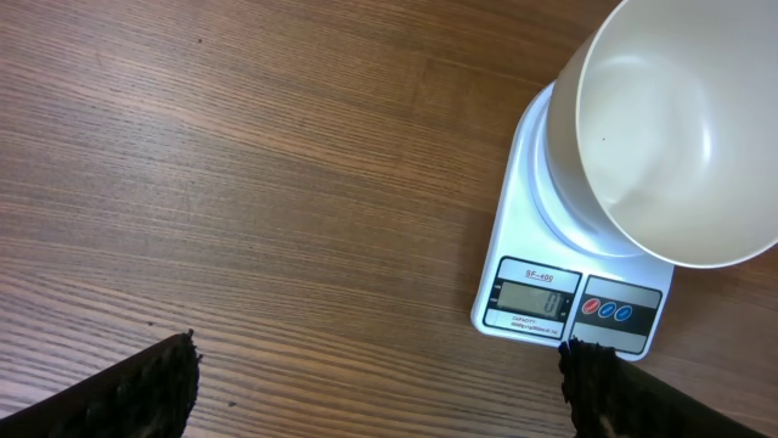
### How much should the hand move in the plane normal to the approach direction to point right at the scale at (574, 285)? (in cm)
14.0 centimetres to the right; 10.4 centimetres down

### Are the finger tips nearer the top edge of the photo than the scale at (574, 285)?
no

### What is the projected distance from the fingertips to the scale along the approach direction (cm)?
17.7 centimetres

